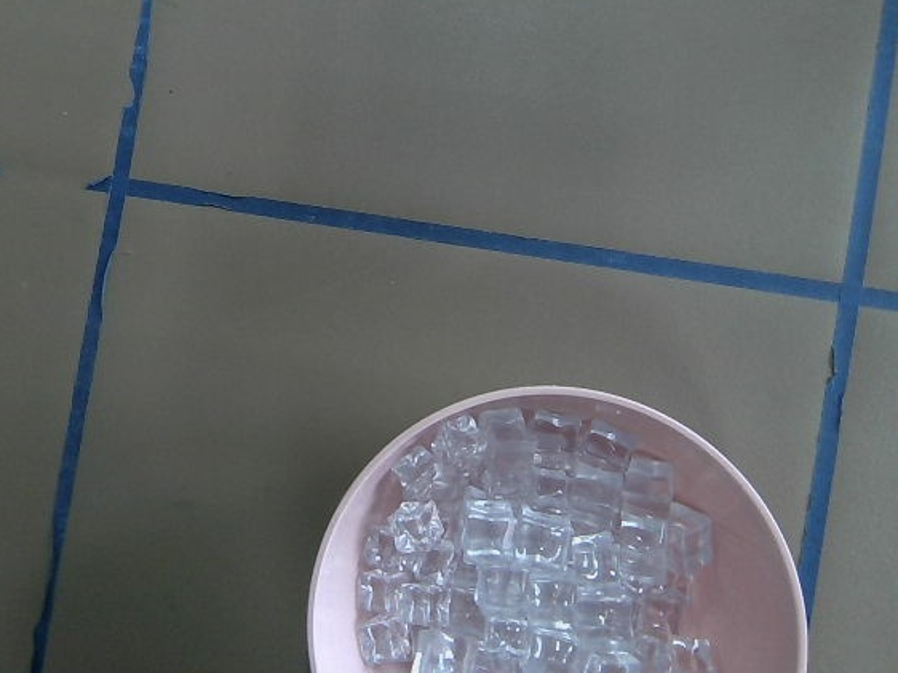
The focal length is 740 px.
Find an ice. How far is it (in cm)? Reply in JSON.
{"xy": [384, 641], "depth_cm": 35.4}
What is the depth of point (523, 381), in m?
0.401
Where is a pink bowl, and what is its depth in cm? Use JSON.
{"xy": [747, 605], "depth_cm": 32.5}
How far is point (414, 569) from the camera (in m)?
0.354
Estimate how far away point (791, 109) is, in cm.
39.1
